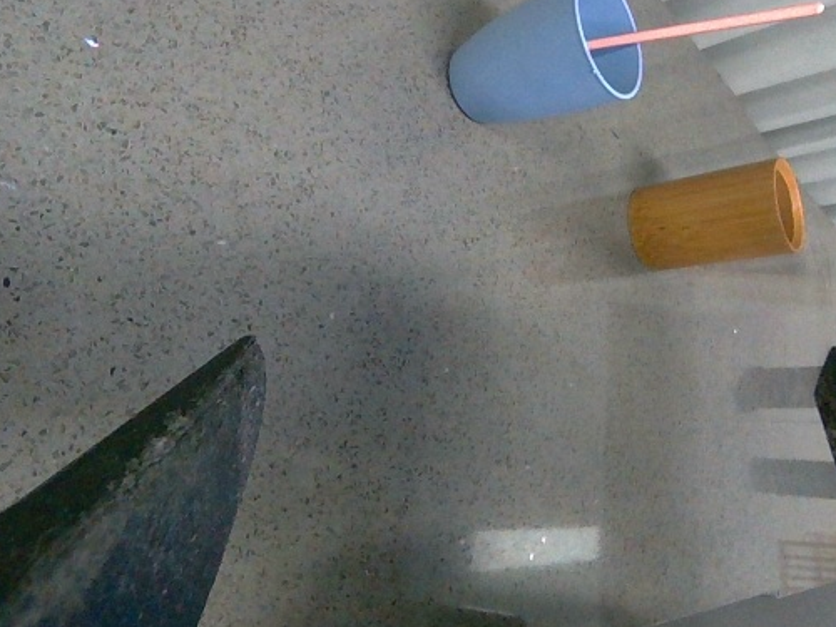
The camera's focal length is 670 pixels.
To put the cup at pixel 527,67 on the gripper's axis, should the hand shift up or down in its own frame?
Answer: Down
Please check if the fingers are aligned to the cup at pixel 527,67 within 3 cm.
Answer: No
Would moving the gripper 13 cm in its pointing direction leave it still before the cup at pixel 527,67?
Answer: Yes
